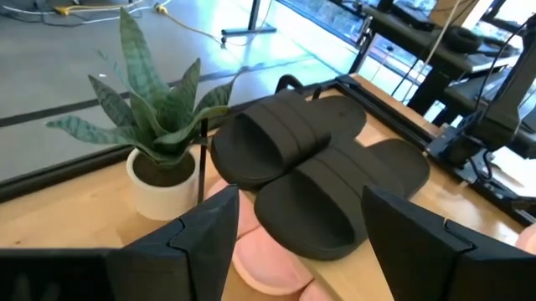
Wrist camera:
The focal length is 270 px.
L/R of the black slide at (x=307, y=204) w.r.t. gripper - Right
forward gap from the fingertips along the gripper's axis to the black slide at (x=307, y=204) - 13.2 cm
